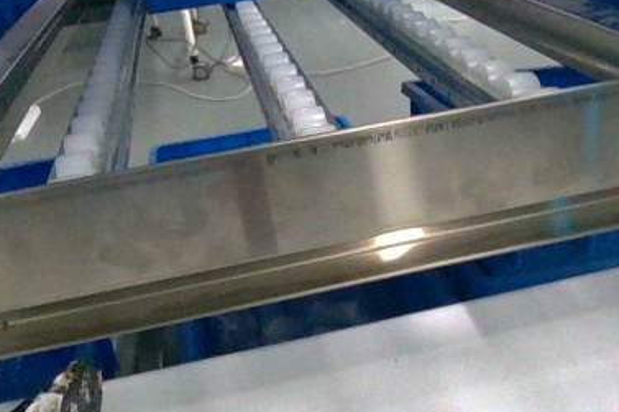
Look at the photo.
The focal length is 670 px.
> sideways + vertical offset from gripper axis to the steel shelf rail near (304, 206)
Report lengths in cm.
Go 1.5 cm to the left and 9.9 cm down.
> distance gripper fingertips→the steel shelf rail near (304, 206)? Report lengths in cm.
It's 25.4 cm.
